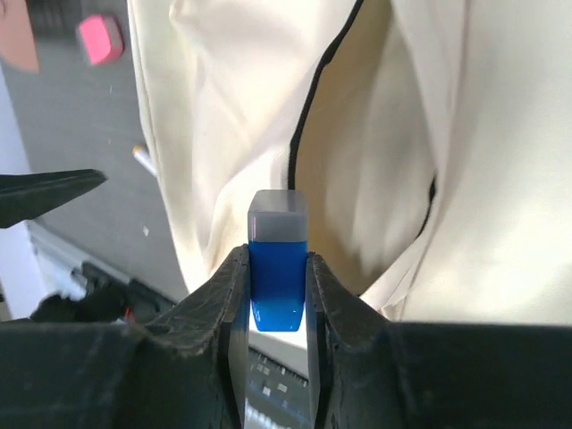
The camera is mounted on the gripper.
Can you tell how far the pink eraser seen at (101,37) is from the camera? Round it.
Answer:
16 inches
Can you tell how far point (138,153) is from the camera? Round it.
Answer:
18 inches
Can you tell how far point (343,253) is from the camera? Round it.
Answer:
10 inches
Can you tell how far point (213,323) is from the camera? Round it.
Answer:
3 inches
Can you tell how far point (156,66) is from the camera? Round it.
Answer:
11 inches
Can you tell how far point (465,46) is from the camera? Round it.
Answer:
7 inches
